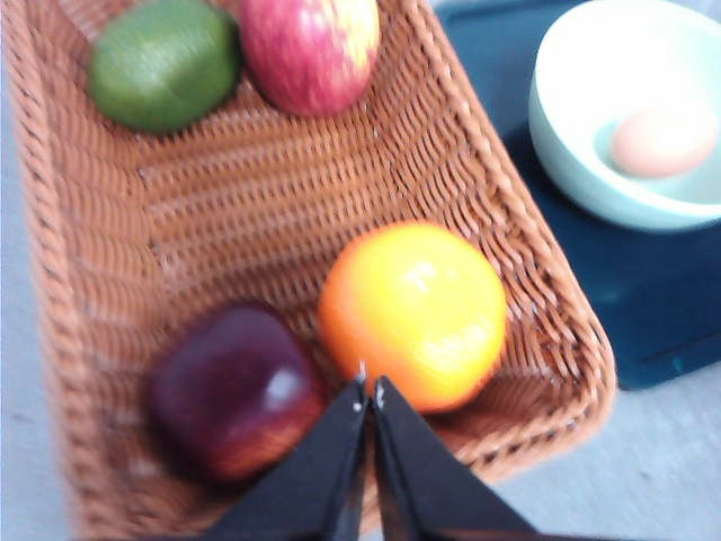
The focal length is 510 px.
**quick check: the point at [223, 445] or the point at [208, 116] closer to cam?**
point at [223, 445]

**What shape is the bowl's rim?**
The bowl's rim is round.

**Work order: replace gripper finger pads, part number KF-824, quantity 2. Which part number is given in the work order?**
KF-824

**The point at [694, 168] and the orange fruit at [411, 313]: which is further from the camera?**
point at [694, 168]

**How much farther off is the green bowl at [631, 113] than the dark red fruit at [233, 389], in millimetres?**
150

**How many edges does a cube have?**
12 edges

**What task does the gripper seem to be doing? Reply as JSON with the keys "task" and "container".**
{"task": "picking up or placing fruit", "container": "woven basket"}

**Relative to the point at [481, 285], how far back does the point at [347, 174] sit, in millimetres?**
87

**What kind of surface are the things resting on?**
A flat grey surface

